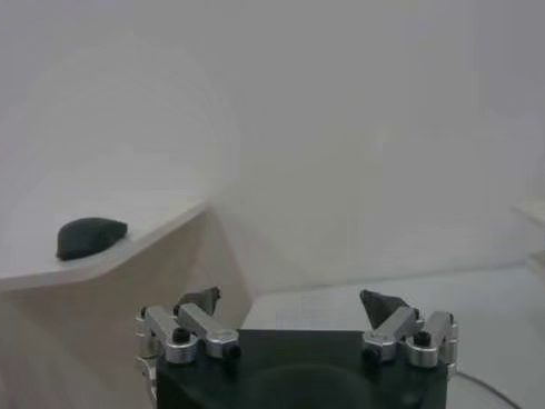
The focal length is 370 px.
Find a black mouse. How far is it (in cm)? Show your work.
Position in the image: (89, 235)
Opposite edges: (58, 242), (127, 228)
Apparent size = √((127 - 58)² + (242 - 228)²) = 70 px
Real size ≈ 8.8 cm
Depth = focal length × real size / apparent size = 370 × 8.8 / 70 = 46.5 cm
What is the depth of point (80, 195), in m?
0.752
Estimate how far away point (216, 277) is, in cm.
74.3
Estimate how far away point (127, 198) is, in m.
0.736
